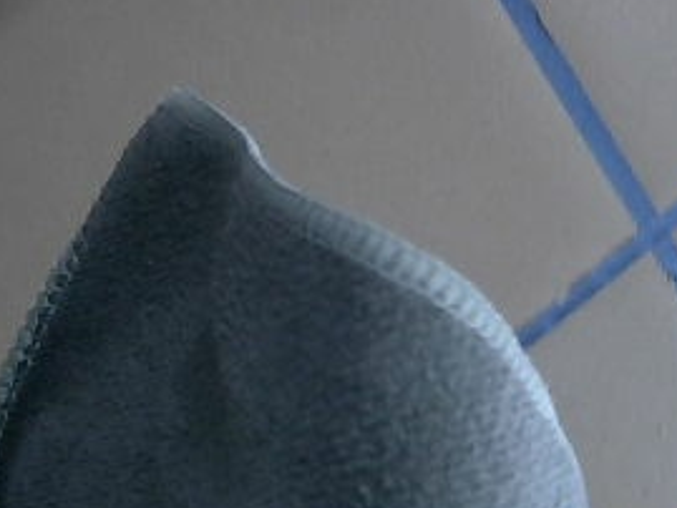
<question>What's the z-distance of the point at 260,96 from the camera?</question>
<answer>15.3 in, roughly.</answer>
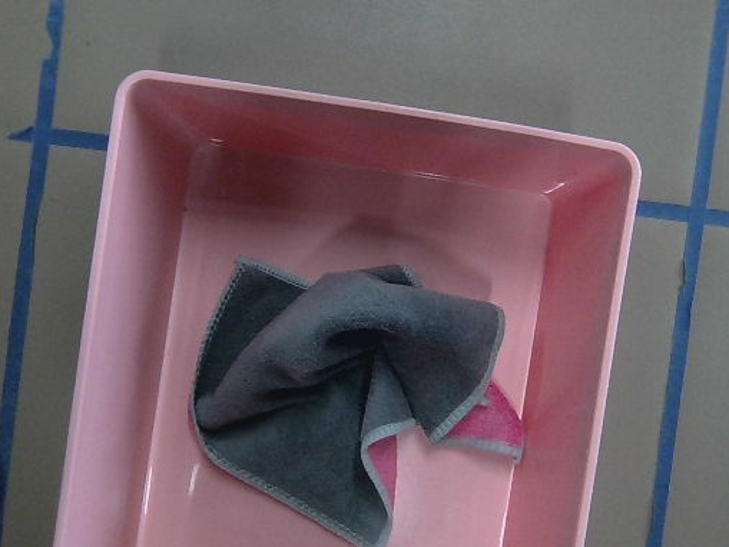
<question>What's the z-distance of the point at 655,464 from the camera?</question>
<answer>16.1 in, roughly.</answer>
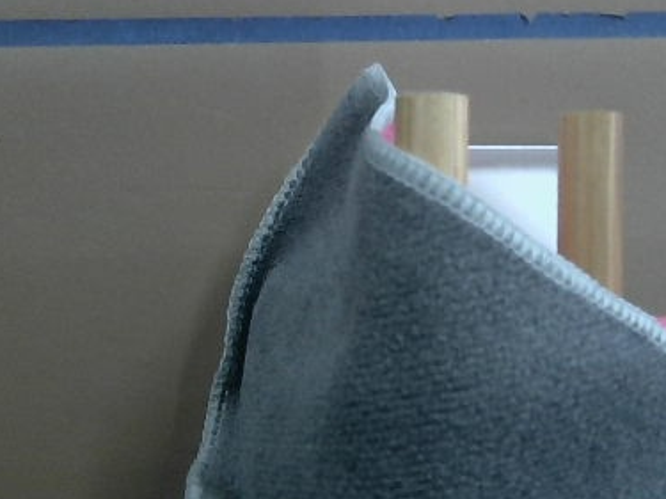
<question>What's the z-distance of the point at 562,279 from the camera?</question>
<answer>5.9 in, roughly.</answer>
